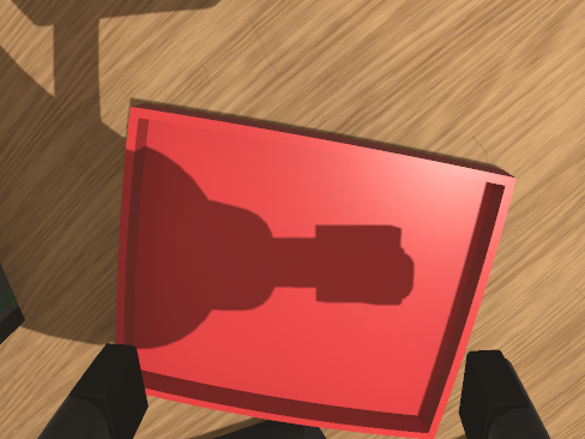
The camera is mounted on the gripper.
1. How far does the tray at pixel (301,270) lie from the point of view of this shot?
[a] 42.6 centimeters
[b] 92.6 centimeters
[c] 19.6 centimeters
[c]
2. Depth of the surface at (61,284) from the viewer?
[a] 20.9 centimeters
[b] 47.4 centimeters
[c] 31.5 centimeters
[a]
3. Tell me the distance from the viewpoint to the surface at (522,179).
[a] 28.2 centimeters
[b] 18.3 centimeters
[b]
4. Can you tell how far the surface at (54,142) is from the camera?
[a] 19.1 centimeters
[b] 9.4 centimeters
[a]
